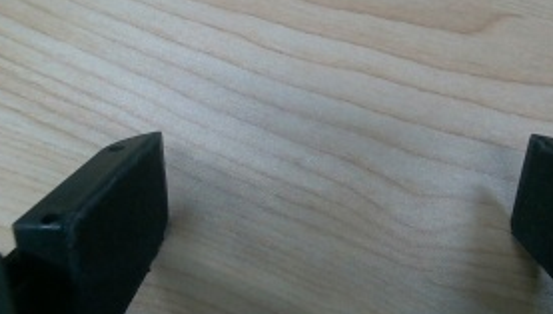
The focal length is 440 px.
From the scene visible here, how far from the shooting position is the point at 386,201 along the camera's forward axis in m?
0.10

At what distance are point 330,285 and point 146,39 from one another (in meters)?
0.09

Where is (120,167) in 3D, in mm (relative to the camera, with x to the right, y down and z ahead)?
(-27, 2, 76)

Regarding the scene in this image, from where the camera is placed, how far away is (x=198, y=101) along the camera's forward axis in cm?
11.9

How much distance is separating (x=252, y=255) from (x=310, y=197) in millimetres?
19

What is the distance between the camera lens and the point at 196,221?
10.5 centimetres

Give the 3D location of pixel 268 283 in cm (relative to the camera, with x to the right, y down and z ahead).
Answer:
(-0.2, 2.8, 9.8)

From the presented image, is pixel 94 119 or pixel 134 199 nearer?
pixel 134 199

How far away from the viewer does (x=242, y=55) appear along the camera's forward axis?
124 mm

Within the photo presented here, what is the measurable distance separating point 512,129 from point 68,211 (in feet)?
0.34

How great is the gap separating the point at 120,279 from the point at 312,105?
0.07 m

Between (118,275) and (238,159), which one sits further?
(238,159)

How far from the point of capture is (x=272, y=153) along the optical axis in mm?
111

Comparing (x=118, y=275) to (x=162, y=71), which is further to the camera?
(x=162, y=71)

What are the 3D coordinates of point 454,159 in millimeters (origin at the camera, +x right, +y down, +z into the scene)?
(45, 0, 108)

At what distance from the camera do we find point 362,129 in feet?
0.37

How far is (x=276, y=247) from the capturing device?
0.10 meters

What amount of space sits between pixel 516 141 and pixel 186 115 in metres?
0.09

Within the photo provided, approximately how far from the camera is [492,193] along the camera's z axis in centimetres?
10.4

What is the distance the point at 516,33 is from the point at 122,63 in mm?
115

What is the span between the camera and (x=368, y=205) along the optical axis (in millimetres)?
104
